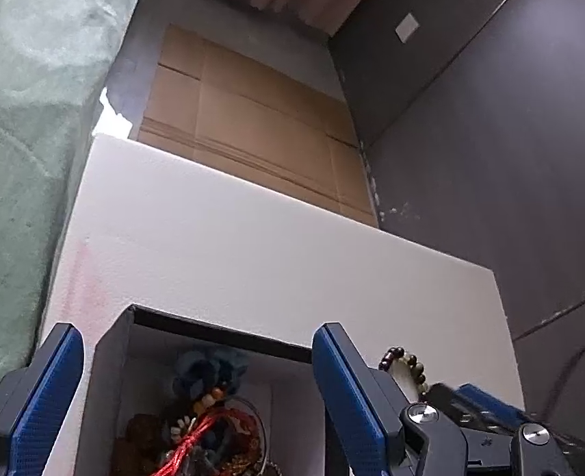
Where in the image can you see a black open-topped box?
(117, 462)

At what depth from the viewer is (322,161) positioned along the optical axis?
1.185 m

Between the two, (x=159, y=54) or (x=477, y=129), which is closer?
(x=477, y=129)

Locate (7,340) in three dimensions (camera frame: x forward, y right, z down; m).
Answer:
(0.157, -0.127, 0.049)

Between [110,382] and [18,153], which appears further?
[18,153]

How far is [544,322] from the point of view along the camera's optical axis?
27.02 inches

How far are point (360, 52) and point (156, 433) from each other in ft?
5.018

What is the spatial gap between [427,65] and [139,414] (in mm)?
1229

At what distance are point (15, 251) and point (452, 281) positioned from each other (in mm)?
368

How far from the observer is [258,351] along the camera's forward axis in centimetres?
17.2

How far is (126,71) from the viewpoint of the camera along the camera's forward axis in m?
0.930

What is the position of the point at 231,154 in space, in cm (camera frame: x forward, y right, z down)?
(97.9, -14.1, -19.8)

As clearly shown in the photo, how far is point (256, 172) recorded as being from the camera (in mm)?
995

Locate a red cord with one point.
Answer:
[171, 466]

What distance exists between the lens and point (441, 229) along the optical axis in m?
0.979

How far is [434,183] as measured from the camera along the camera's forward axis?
103.1 cm

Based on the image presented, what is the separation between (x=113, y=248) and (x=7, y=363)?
83mm

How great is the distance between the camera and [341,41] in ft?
5.195

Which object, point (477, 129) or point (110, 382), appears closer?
point (110, 382)
